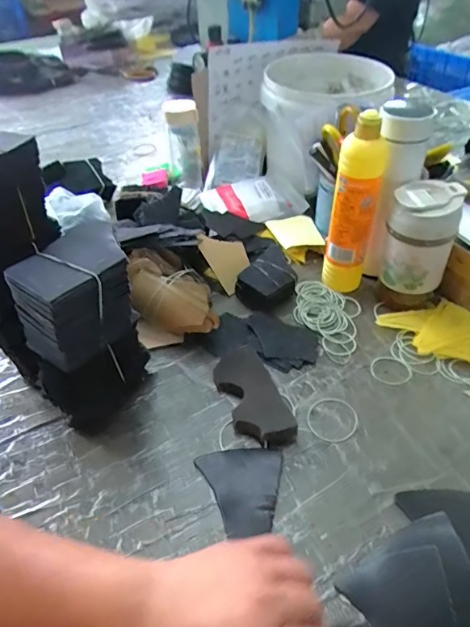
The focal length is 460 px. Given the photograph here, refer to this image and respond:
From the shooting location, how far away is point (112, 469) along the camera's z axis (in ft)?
1.49

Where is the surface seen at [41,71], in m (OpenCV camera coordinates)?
(-0.509, -0.637, 1.214)

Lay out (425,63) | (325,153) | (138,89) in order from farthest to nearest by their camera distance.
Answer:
(425,63), (138,89), (325,153)

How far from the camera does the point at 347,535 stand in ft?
1.33

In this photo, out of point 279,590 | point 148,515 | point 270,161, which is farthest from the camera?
point 270,161

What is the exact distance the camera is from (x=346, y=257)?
608mm

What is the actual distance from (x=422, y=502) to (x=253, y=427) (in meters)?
0.17

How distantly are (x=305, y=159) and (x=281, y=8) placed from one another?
0.34 meters

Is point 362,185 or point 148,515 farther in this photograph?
point 362,185

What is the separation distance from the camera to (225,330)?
23.76 inches

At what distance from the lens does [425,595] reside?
35.7 cm

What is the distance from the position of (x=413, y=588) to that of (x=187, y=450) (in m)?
0.23

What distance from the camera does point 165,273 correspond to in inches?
21.56

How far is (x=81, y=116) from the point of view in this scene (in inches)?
46.44

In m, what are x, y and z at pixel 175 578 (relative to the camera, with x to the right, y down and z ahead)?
(-0.038, 0.168, 0.294)

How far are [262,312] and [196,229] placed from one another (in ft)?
0.46

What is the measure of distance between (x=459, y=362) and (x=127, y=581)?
1.426 ft

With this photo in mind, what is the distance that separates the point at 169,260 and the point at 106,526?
0.30 metres

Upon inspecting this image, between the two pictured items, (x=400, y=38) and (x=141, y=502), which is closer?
(x=141, y=502)

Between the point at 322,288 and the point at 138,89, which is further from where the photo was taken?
the point at 138,89

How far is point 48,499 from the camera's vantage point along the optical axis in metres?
0.43

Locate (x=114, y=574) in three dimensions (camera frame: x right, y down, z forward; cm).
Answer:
(-7.7, 16.6, 29.5)

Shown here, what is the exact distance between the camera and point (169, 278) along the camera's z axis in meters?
0.54
